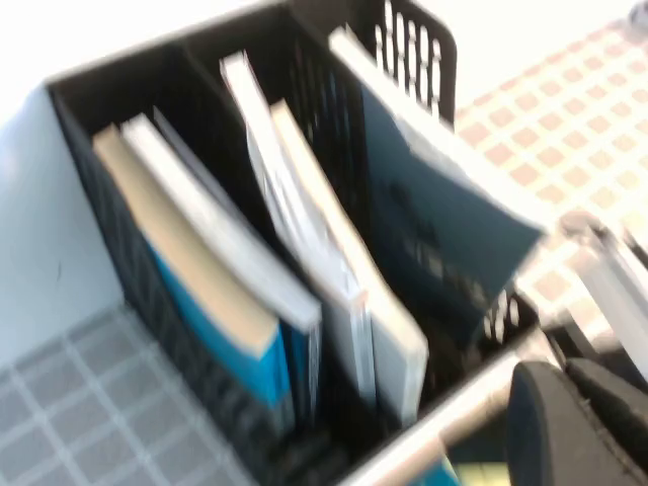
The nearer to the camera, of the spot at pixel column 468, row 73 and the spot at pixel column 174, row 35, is the spot at pixel column 174, row 35.
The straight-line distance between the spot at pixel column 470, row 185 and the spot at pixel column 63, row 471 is 39.8 cm.
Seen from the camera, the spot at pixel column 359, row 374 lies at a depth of 38.9 cm.
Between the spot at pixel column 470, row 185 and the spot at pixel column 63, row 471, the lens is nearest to the spot at pixel column 470, row 185.
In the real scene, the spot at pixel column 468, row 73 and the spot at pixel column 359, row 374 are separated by 53.1 cm, point to point.
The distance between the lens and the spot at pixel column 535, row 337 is 52.9 cm.
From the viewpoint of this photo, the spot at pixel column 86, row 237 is 50.0 cm away.
